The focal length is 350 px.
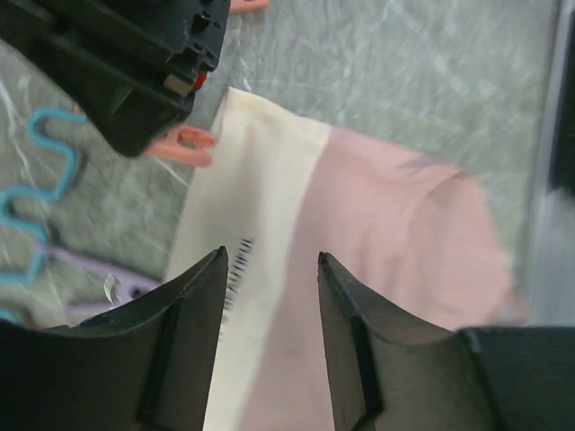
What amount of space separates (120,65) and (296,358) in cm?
19.5

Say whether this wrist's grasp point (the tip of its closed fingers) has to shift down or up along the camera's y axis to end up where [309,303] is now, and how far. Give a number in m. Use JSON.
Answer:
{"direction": "down", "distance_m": 0.041}

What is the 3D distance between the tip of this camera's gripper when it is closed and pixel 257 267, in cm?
8.5

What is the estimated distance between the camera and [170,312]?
0.08m

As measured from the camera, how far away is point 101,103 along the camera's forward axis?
163 mm

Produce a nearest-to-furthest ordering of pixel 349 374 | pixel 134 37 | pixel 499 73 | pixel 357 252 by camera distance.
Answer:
pixel 349 374 < pixel 134 37 < pixel 357 252 < pixel 499 73

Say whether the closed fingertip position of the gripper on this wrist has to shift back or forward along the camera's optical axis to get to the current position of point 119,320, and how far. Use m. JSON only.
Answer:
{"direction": "back", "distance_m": 0.073}

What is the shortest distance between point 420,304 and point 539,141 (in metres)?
0.20

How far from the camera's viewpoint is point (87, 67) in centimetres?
14.4

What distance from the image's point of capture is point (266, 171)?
242 mm

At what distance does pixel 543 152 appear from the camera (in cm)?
32.2

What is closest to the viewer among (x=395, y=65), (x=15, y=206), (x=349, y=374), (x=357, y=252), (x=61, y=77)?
(x=349, y=374)

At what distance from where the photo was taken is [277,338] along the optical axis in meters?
0.23

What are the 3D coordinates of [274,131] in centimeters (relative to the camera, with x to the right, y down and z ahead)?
(-0.8, -6.1, 24.9)

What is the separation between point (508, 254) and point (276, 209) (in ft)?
0.68

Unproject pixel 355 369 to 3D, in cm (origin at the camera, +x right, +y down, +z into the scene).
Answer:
(1.4, 3.0, 7.0)

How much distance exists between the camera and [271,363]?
22.9 centimetres

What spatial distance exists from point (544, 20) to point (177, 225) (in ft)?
1.30

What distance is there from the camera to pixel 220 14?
0.15 meters

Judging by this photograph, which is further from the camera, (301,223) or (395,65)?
(395,65)

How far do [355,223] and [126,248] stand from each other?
155 millimetres

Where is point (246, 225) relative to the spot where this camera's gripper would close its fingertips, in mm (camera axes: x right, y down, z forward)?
(-20, -12, 85)

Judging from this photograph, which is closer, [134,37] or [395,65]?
[134,37]

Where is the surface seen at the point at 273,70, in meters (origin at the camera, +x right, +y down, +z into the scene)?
(-0.009, -0.107, 0.255)

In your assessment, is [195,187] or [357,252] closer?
[195,187]

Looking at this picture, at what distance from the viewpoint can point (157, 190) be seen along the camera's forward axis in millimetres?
223

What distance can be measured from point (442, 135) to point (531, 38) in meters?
0.15
